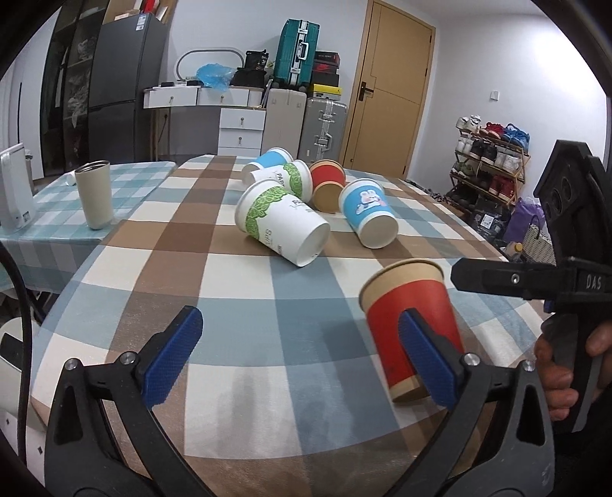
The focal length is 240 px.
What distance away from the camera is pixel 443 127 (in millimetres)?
2740

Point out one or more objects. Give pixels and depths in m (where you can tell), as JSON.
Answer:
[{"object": "checked tablecloth", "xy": [244, 305], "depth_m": 0.209}, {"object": "green-patterned white cup", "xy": [280, 221], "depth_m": 0.253}, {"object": "white appliance", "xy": [12, 186]}, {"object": "blue cup", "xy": [368, 212], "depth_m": 0.320}, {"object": "beige tumbler", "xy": [93, 193]}]

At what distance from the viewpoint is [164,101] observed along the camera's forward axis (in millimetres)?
1713

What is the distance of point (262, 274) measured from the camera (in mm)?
252

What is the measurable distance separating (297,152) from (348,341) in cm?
250.3

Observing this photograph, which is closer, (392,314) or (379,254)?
(392,314)

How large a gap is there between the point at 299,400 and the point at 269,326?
0.072m

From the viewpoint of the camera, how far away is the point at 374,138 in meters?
3.176

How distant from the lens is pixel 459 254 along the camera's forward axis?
0.379m

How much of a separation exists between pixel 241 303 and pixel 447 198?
2990mm

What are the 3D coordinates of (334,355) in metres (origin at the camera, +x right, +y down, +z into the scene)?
(0.028, 0.093, 0.176)

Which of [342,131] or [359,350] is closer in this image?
[359,350]

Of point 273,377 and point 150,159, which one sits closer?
point 273,377

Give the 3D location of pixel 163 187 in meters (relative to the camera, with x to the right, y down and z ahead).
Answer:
(-0.286, -0.113, 0.424)

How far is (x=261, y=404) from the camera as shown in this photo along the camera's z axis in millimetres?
129

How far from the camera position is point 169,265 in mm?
233

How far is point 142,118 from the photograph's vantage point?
5.719 ft

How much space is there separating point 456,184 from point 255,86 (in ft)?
8.517
